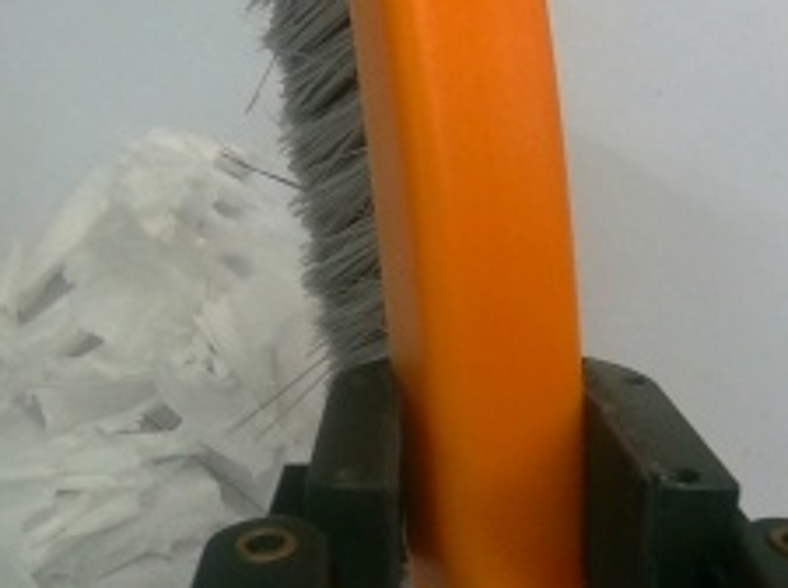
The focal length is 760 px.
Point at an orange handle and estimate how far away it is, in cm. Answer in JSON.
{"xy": [450, 15], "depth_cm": 8.3}
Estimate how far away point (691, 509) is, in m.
0.073
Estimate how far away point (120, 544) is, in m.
0.198
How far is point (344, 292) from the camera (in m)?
0.145
